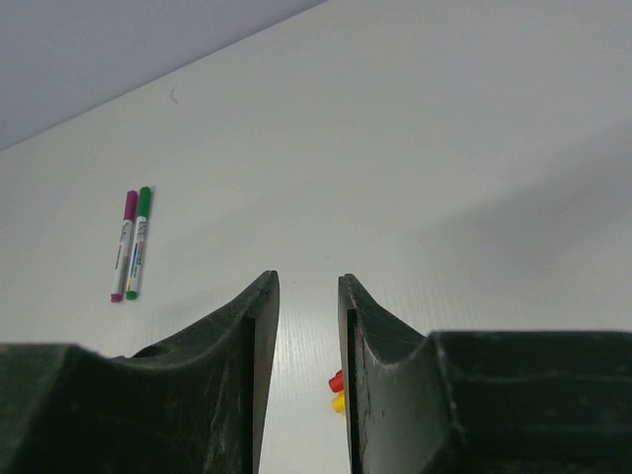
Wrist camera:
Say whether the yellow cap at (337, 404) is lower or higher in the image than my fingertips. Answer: In the image, the yellow cap at (337, 404) appears lower than the fingertips.
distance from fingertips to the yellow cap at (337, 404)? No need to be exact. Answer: The gap is 18 centimeters.
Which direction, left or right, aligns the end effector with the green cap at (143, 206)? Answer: Left!
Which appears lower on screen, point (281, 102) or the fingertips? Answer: In the 2D image, the fingertips appear lower than point (281, 102).
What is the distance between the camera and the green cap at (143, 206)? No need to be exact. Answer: The depth is 46 centimeters.
